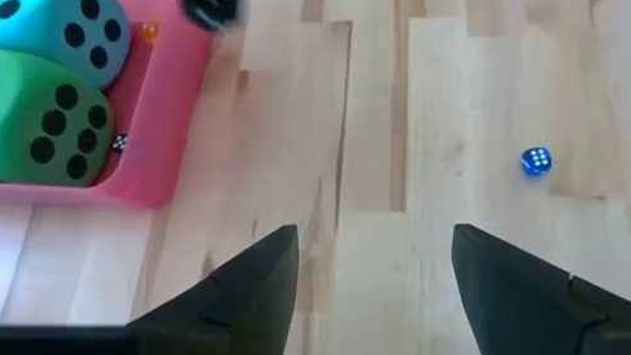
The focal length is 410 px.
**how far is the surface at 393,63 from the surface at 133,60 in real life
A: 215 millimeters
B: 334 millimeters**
A

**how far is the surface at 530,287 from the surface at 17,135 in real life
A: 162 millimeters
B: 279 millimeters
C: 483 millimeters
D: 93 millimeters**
B

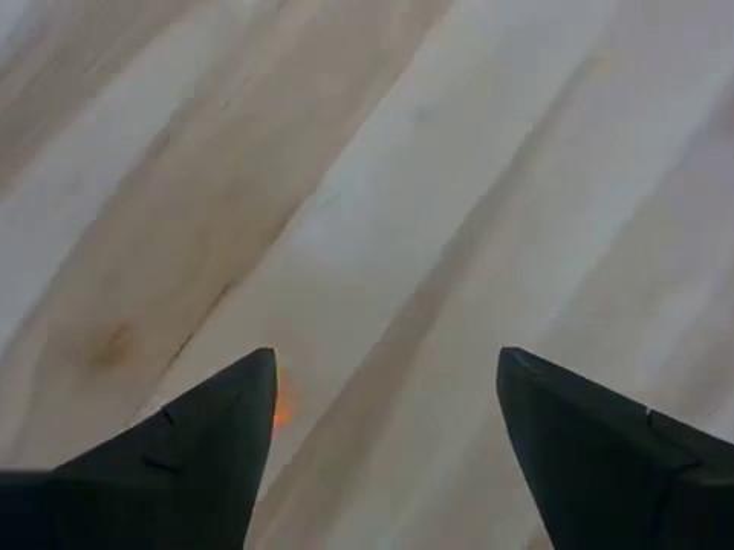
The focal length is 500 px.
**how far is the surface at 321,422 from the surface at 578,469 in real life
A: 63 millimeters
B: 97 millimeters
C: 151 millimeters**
B

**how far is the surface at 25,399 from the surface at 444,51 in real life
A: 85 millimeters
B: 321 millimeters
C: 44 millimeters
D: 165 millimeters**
D

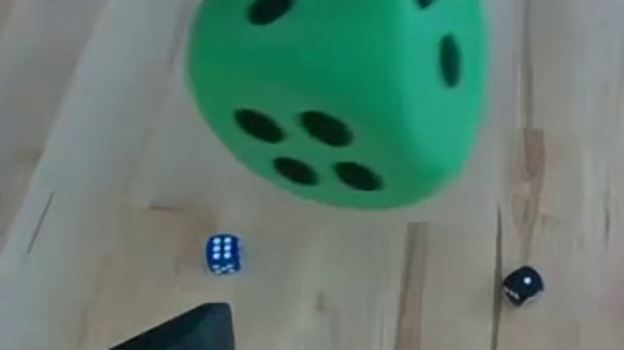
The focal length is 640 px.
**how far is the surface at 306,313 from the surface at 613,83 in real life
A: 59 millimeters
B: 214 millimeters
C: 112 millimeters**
B

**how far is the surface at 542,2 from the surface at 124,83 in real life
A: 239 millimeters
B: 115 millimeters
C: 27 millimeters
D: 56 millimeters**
A

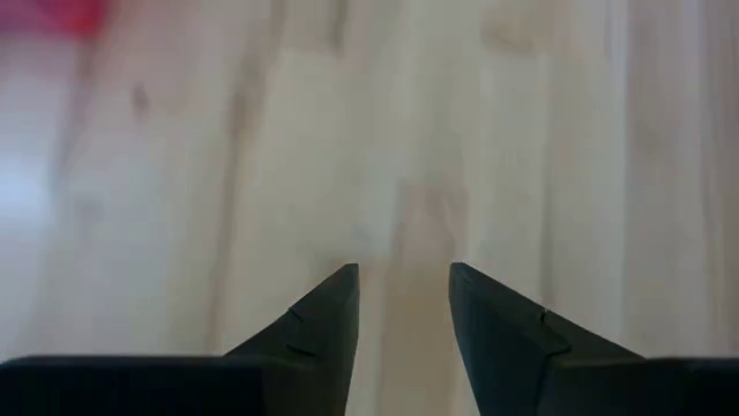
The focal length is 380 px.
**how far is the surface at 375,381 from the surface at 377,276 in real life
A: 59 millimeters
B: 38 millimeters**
A

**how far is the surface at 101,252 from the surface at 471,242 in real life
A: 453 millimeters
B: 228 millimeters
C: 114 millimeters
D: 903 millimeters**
B

